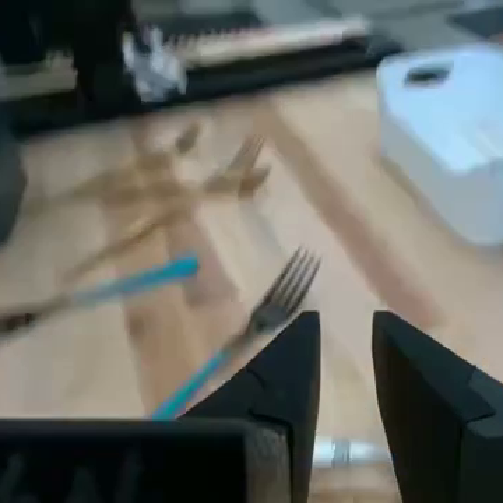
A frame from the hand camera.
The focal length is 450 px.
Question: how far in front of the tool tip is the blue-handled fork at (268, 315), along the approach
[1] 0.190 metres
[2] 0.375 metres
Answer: [1] 0.190 metres

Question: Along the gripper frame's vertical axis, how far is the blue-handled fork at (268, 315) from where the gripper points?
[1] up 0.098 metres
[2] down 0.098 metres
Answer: [2] down 0.098 metres

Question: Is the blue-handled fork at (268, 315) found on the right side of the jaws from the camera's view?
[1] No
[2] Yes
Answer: [1] No

